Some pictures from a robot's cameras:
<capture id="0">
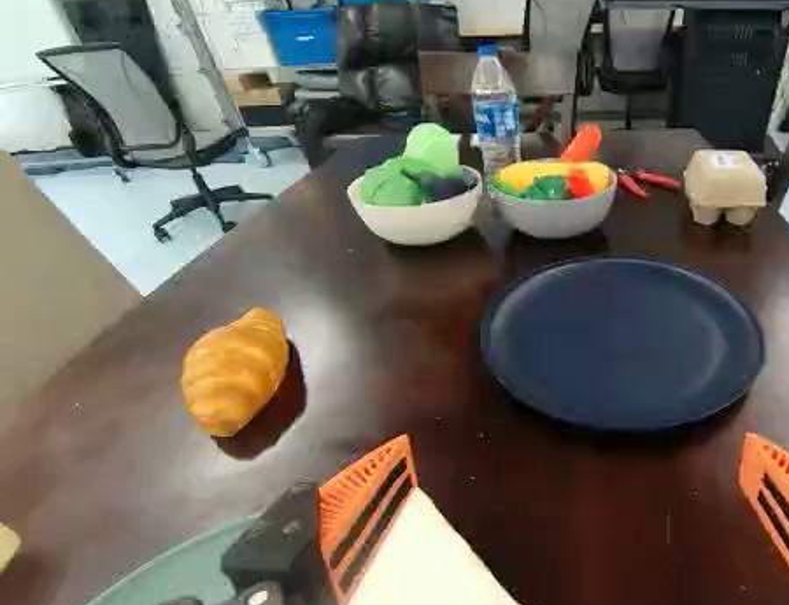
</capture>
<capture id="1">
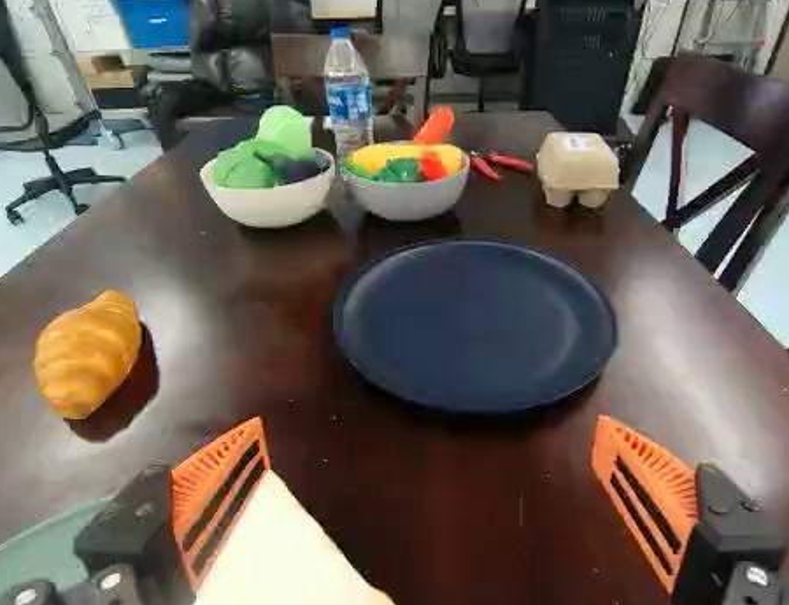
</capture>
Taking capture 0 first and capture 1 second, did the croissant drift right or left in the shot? Left.
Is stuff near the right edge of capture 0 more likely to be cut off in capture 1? No.
